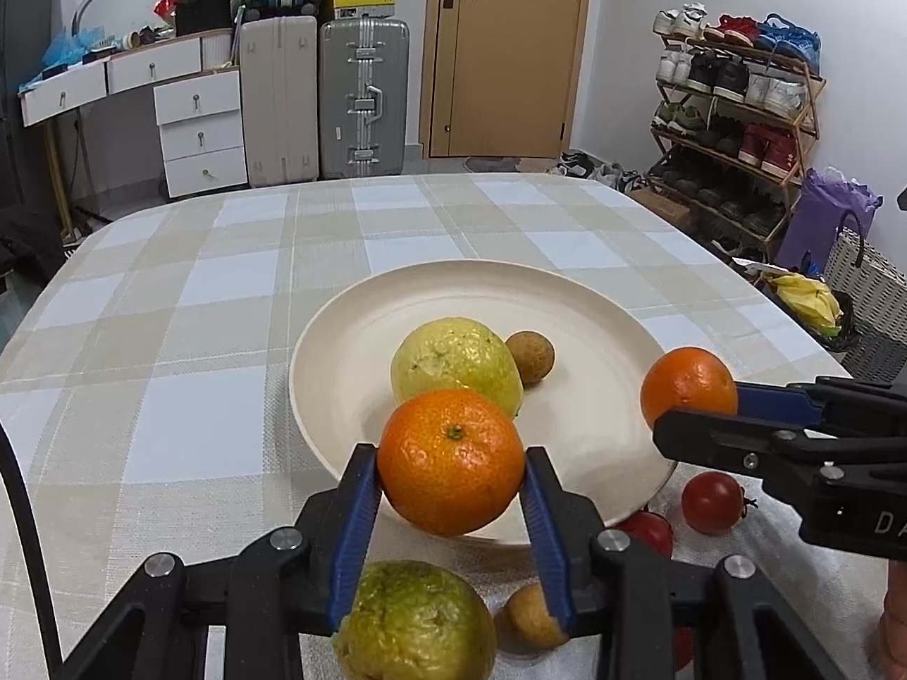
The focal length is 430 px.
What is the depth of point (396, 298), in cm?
31.0
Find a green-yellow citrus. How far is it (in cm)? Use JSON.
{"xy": [416, 635], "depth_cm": 10.7}
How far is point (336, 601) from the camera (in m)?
0.063
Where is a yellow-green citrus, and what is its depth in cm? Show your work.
Position in the image: (454, 357)
Edges: (393, 355), (518, 371)
Apparent span = √((518 − 393)² + (371 − 355)²) = 126 px
Real span ≈ 6.0 cm
Distance from the camera = focal length × real span ÷ apparent span = 430 × 6.0 ÷ 126 = 20.5 cm
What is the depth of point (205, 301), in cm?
32.4
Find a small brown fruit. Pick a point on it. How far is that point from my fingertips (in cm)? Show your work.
Where the fingertips would meet: pixel (449, 457), depth ≈ 13.1 cm
Small brown fruit: pixel (530, 357), depth ≈ 25.2 cm
Ahead = object depth − fingertip depth = 25.2 − 13.1 = 12.1 cm
Right of the fingertips ≈ 4.7 cm
Down from the fingertips ≈ -2.7 cm
Total distance = √(ahead² + right² + down²) = √(12.1² + 4.7² + (-2.7)²) = 13.3 cm
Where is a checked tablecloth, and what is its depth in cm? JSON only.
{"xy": [180, 297], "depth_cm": 32.6}
